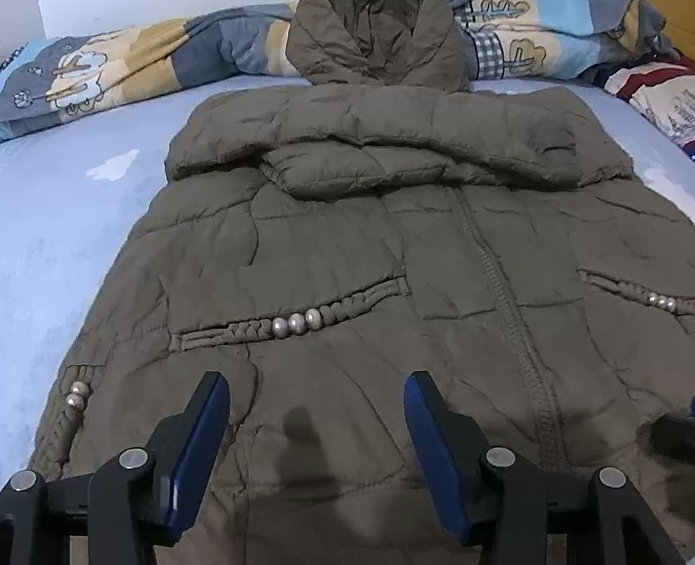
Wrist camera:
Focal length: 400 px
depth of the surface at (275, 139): 310 millimetres
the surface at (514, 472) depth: 68 millimetres
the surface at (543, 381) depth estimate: 187 millimetres
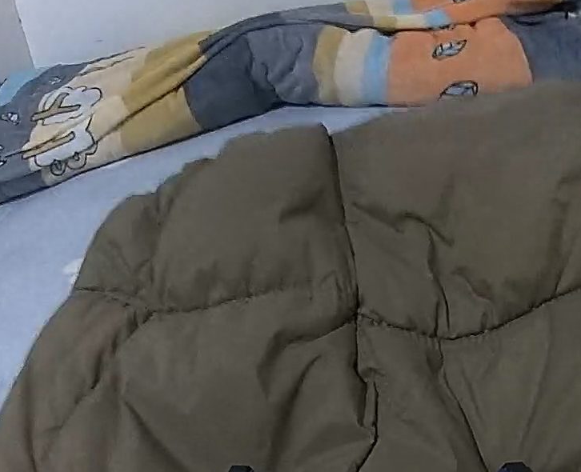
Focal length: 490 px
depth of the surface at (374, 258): 148 millimetres
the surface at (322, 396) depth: 119 millimetres
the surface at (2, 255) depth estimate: 548 millimetres
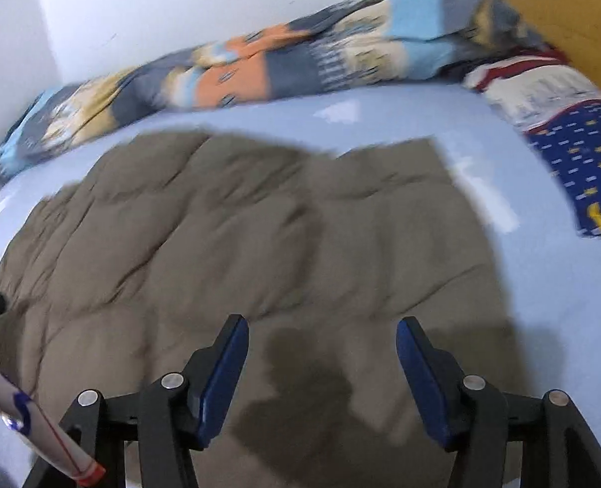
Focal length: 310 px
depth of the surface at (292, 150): 261 millimetres
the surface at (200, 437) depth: 60 millimetres
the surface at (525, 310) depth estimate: 228 millimetres
